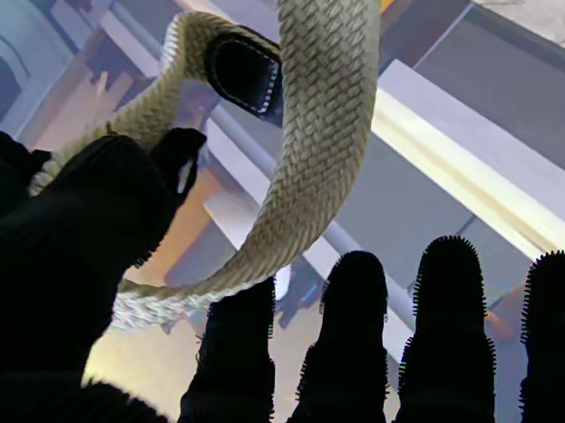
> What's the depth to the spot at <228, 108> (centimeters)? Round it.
Close to 57 cm.
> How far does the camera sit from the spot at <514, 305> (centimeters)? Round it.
Looks like 36 cm.
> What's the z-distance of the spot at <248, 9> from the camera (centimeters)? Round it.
Around 59 cm.
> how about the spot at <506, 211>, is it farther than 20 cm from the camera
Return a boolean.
true
